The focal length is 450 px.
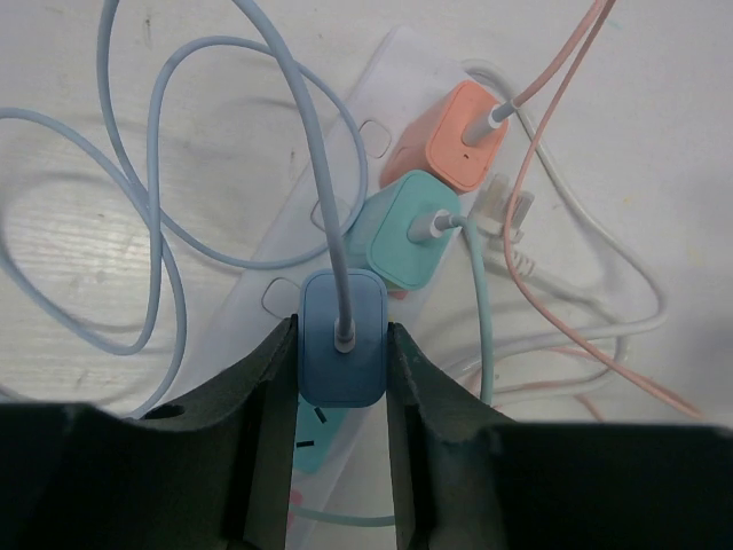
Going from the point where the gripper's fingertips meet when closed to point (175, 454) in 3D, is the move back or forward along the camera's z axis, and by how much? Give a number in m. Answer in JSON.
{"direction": "back", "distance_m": 0.104}

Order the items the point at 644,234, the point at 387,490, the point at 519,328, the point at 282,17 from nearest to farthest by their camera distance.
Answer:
the point at 387,490 < the point at 282,17 < the point at 519,328 < the point at 644,234

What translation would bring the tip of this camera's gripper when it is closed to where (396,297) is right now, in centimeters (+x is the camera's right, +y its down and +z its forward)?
(2.3, -0.8, 8.5)

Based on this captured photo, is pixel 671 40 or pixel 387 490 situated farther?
pixel 671 40

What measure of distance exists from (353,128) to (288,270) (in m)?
0.082

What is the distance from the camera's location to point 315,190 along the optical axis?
0.738 ft

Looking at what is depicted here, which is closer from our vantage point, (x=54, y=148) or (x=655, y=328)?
(x=54, y=148)

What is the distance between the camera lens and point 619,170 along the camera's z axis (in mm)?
297

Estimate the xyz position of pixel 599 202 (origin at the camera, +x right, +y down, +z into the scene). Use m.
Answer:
(0.153, -0.049, 0.289)

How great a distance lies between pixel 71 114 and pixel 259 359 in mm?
158

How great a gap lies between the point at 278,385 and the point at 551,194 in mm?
240

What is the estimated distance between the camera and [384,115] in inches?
9.44

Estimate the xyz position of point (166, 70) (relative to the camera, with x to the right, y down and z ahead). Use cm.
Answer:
(-9.1, -9.5, 20.3)

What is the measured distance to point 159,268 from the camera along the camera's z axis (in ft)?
0.653

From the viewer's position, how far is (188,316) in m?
0.202

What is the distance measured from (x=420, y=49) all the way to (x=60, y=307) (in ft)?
0.725

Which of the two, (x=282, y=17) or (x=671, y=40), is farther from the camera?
(x=671, y=40)

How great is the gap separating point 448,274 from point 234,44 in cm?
15.9

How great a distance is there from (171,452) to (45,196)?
18.8 centimetres

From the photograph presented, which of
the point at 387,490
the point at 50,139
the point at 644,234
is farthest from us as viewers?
the point at 644,234

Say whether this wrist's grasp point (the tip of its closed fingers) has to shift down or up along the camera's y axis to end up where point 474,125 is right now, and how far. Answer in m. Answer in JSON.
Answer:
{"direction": "up", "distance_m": 0.081}

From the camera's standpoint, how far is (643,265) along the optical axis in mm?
300

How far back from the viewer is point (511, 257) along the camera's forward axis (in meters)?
0.246

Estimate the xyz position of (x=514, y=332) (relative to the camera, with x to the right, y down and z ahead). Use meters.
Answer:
(0.088, 0.032, 0.262)

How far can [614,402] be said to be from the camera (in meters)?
0.286

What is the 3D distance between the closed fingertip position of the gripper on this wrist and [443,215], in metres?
0.058

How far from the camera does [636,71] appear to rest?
307 millimetres
